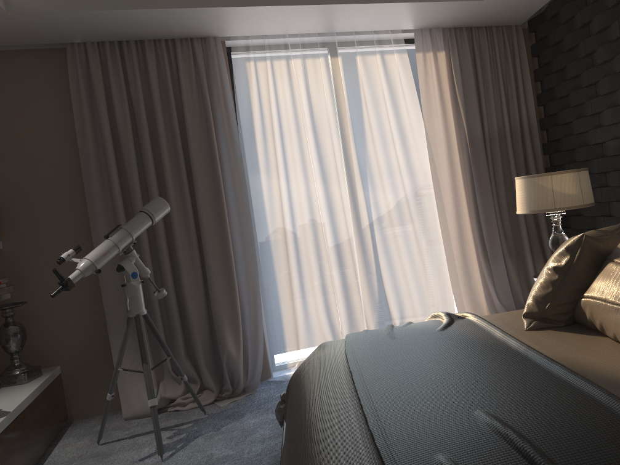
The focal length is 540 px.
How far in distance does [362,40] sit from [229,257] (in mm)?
1921

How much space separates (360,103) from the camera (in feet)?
13.5

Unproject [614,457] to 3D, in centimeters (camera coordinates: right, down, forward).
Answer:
(62, 46, 106)

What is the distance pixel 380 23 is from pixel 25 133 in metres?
2.55

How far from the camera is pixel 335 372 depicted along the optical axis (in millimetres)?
2054

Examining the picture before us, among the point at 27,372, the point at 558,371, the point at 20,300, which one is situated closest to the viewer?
the point at 558,371

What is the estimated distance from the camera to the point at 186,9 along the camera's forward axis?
3359 millimetres

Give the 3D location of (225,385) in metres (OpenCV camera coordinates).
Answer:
(-0.59, 1.07, 3.90)

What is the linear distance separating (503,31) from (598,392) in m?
3.74

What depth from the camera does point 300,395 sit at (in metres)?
2.05

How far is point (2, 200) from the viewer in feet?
12.4

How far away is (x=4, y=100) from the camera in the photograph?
12.4 ft

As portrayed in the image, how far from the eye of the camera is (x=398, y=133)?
4.23 m

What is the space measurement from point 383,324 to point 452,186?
1225 mm

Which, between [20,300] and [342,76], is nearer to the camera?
[20,300]

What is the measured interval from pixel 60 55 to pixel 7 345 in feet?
6.25

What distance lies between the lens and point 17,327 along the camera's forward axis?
3540mm

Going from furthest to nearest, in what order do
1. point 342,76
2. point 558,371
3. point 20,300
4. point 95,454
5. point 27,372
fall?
point 342,76 → point 20,300 → point 27,372 → point 95,454 → point 558,371

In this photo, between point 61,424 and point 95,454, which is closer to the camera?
point 95,454

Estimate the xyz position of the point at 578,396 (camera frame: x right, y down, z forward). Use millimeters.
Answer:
(688, 422, 1332)

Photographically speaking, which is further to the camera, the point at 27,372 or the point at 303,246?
the point at 303,246

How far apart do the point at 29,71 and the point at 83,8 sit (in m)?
0.81

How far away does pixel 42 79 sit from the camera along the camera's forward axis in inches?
150
